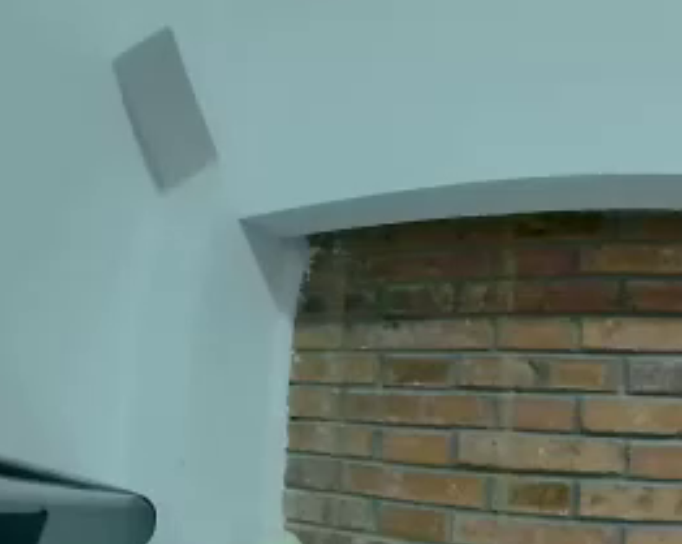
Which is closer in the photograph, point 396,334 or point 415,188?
point 415,188

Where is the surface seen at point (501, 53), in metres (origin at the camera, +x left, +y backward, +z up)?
(-0.211, -0.521, 0.324)

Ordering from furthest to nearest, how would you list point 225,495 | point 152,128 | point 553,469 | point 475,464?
point 152,128
point 225,495
point 475,464
point 553,469

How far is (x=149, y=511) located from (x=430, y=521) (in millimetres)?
476

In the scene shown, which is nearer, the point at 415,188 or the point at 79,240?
the point at 415,188

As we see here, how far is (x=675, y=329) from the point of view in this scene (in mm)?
416

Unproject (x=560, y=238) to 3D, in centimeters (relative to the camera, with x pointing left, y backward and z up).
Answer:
(-32.5, -54.0, 6.3)

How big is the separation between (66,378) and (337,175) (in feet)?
1.589

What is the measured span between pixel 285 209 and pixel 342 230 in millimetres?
154

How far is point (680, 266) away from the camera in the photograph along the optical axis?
0.439 metres

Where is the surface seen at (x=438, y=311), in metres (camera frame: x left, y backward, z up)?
(-0.149, -0.594, -0.058)

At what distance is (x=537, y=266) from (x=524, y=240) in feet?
0.158

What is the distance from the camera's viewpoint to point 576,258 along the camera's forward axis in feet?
1.700

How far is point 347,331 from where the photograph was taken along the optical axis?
0.659 metres

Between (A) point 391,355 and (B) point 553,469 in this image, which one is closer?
(B) point 553,469

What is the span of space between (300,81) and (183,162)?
8.86 inches

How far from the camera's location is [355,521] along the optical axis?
1.756ft

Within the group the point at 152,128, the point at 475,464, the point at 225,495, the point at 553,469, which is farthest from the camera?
the point at 152,128

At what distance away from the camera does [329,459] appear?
0.594m

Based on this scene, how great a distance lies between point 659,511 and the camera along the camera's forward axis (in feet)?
1.108

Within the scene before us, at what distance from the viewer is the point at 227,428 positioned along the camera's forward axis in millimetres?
567

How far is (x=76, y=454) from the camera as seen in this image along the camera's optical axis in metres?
0.514

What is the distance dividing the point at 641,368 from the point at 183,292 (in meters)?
0.660
